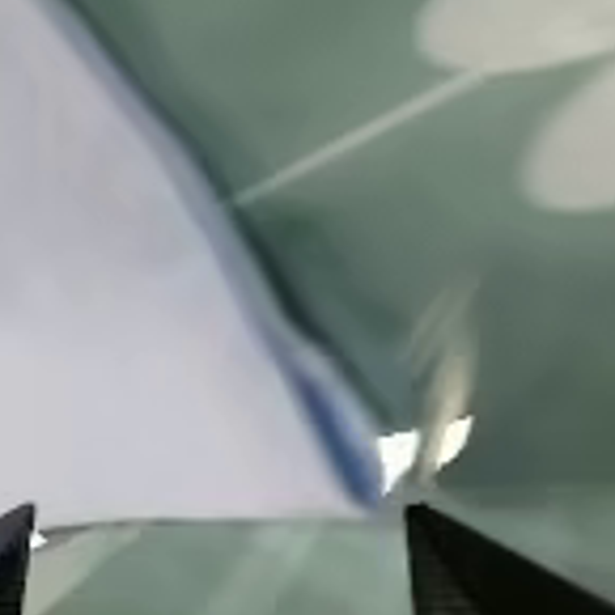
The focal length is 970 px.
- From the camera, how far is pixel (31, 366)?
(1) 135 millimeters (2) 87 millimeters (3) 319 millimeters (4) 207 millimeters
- 4
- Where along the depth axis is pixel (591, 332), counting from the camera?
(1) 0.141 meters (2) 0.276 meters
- 1
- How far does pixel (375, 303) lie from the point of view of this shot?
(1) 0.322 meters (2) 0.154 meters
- 2
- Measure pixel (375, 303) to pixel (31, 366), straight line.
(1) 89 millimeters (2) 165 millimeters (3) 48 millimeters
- 1
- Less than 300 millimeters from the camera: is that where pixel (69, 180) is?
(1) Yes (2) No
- 1
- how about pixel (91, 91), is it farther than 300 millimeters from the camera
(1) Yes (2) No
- 2
